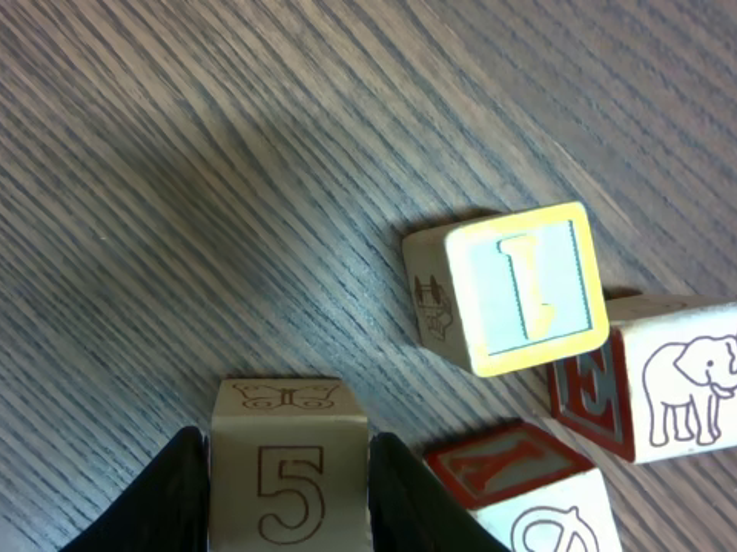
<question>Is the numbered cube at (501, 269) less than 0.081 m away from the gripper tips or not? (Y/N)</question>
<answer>Y</answer>
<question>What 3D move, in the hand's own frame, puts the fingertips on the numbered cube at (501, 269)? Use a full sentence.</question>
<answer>Using the gripper's own axes, the move from the fingertips to the numbered cube at (501, 269) is 0.039 m right, 0.032 m up and 0.017 m forward.</answer>
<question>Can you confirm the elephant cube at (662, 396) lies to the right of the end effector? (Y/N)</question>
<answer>Y</answer>
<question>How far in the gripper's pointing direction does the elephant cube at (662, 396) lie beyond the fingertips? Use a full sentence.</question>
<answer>The along-axis distance from the fingertips to the elephant cube at (662, 396) works out to 0.009 m.</answer>
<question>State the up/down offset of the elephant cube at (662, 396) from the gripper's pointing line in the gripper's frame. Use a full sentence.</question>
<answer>The vertical component of the elephant cube at (662, 396)'s offset from the gripper axis, in the wrist image, is 0.007 m up.</answer>
